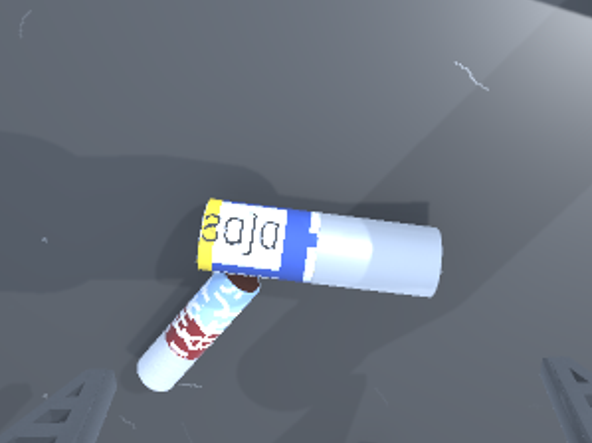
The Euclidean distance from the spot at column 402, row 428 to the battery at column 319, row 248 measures 9.9cm.
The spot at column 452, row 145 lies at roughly 18.6cm from the camera.
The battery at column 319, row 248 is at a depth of 18.5cm.
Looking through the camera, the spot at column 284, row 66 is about 17.6cm away.
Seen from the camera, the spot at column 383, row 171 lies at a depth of 19.2cm.
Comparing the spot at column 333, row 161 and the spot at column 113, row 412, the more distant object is the spot at column 113, row 412.
